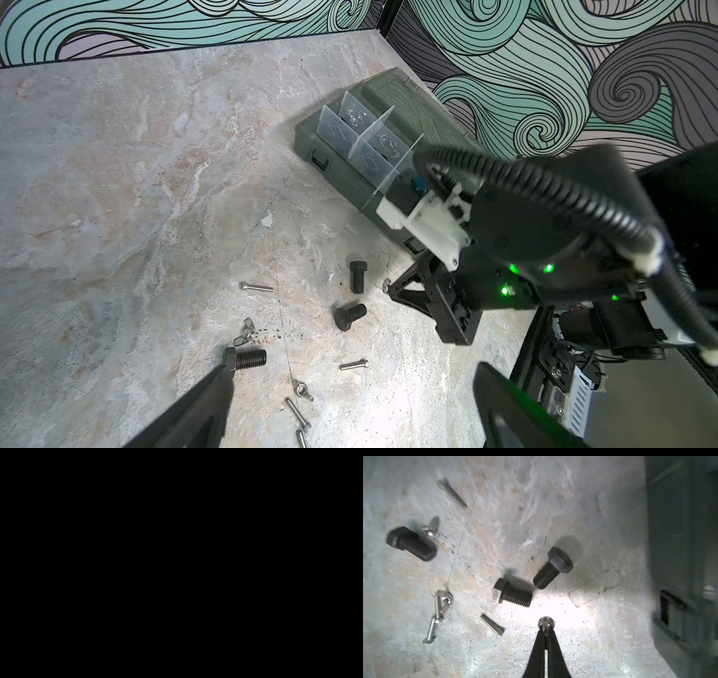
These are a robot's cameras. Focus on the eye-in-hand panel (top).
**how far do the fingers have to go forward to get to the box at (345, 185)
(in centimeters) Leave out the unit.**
32.1

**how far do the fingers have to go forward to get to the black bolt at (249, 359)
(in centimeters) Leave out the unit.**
11.2

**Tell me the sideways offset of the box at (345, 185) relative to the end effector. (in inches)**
left: 0.5

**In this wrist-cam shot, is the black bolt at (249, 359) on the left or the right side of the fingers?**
left

